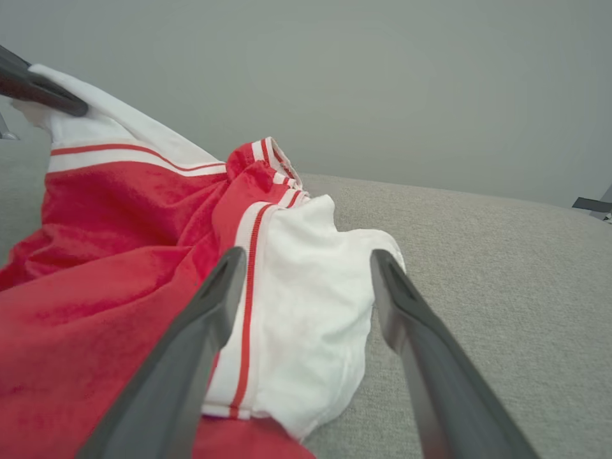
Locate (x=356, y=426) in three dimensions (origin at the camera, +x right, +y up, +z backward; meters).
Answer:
(0.022, -0.088, -0.140)

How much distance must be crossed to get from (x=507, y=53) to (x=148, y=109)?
536mm

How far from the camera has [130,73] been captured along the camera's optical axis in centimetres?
48.5

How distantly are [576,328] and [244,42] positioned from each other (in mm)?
476

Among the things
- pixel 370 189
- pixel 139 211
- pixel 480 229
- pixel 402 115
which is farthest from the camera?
pixel 402 115

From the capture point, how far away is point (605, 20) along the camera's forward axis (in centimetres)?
36.2

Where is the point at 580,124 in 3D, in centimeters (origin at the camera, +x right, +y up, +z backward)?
(38.4, 14.7, -43.6)

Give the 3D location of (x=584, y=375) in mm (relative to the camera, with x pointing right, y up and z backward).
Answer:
(156, -82, -174)

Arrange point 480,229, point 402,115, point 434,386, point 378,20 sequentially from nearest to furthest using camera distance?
1. point 434,386
2. point 480,229
3. point 378,20
4. point 402,115

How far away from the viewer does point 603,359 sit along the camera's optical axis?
7.27 inches

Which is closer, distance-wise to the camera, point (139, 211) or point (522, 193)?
point (139, 211)

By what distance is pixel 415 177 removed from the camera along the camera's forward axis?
20.29 inches

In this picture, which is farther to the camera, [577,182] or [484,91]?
[577,182]

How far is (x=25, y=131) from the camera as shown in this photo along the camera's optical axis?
23.43 inches

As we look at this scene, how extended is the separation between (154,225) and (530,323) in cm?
23.8

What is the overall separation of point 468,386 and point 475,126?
48.3 cm

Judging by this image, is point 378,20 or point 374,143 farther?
point 374,143

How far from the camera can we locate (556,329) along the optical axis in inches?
7.79

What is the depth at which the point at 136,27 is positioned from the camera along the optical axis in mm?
442

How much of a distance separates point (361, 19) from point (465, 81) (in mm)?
163

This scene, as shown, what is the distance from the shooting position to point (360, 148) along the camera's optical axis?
19.68 inches

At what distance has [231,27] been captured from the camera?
0.423 metres

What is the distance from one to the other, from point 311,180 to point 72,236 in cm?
21.7
